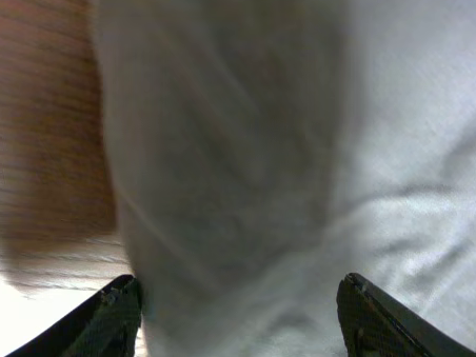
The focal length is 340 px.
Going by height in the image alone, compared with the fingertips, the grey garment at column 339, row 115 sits higher.
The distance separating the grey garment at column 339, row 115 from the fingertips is 7.8 centimeters.
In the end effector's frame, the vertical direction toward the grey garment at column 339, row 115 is up.
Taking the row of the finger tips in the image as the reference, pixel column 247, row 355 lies below it.
